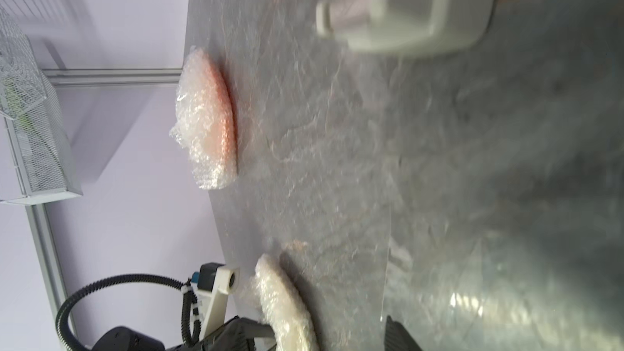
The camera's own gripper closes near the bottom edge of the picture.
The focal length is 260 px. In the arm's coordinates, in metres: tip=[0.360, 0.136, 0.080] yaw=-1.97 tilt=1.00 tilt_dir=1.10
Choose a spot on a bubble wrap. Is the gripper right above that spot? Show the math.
Bubble wrap: pixel (203, 133)
Spot straight below the gripper: (432, 268)
Error right in the picture ≈ -0.313 m
Error up in the picture ≈ 0.018 m
Picture right, in the arm's axes = (cos(yaw), sin(yaw)) = (cos(-1.97), sin(-1.97)) = (-0.389, -0.921)
Picture up, in the arm's axes = (-sin(yaw), cos(yaw)) = (0.921, -0.389)
Move = error right × picture right + error up × picture up = -0.313 × (-0.389, -0.921) + 0.018 × (0.921, -0.389) = (0.138, 0.281) m
New position = tip + move = (0.360, 0.136) + (0.138, 0.281) = (0.498, 0.417) m
Length of the move = √(0.138² + 0.281²) = 0.313 m
Lined up (within 0.02 m)? 0.313 ≥ 0.02, so no
